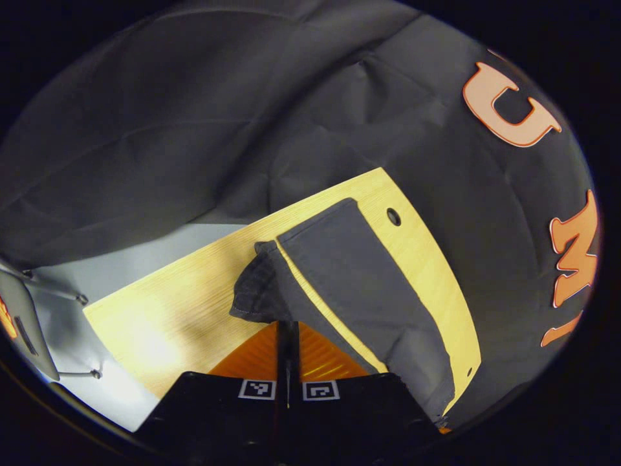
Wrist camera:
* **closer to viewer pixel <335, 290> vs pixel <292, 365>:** pixel <292, 365>
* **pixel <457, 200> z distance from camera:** 49 centimetres
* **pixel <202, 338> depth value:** 18 centimetres
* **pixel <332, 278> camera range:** 31 centimetres
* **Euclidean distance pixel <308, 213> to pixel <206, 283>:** 20 centimetres
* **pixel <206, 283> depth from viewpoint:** 21 centimetres
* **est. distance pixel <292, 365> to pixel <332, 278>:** 23 centimetres
